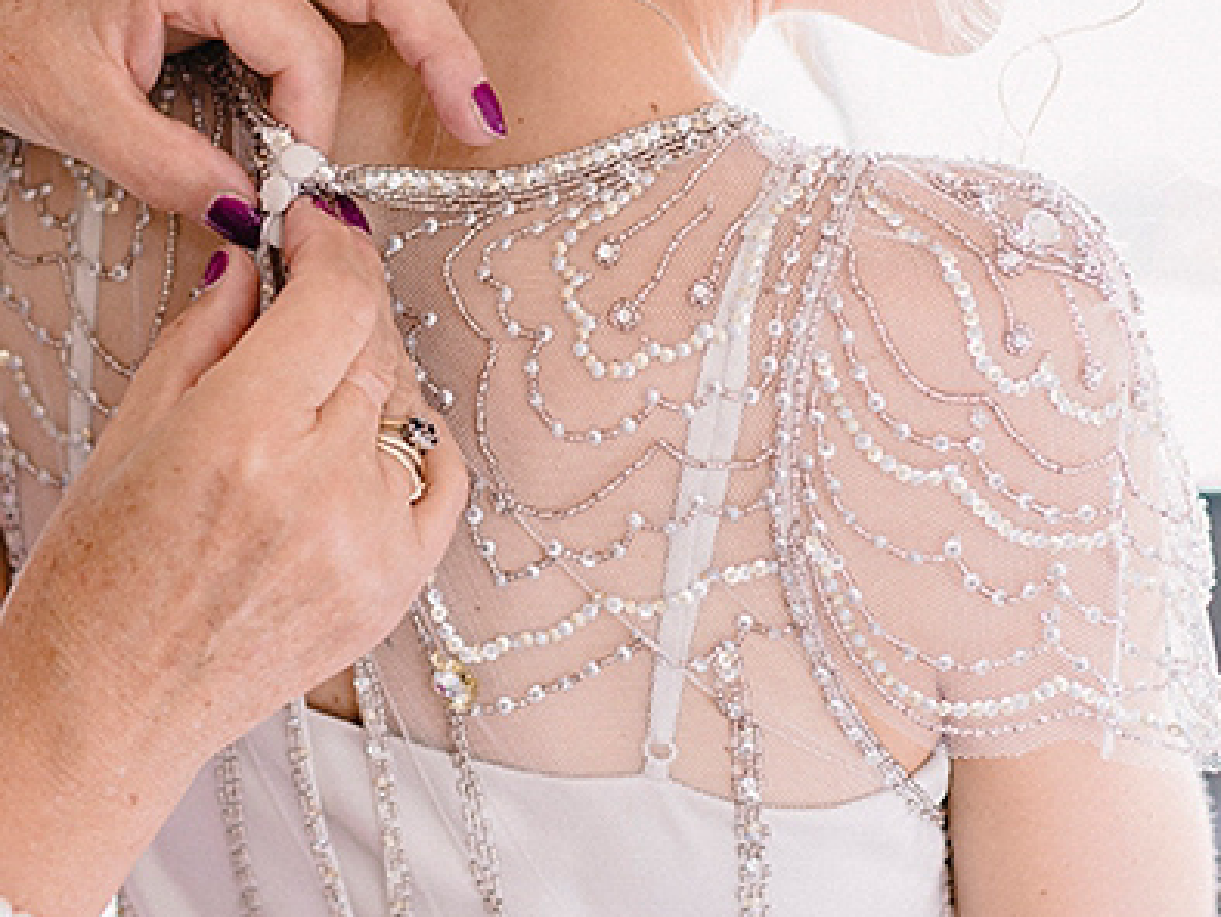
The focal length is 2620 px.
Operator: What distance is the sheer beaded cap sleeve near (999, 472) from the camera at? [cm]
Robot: 68.4cm
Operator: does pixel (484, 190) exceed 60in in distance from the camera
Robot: No
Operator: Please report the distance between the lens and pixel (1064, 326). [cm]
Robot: 68.7cm
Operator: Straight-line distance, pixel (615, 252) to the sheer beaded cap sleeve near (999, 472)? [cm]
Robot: 11.6cm
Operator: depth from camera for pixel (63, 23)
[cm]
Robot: 75.1cm
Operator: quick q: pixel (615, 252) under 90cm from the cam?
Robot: Yes
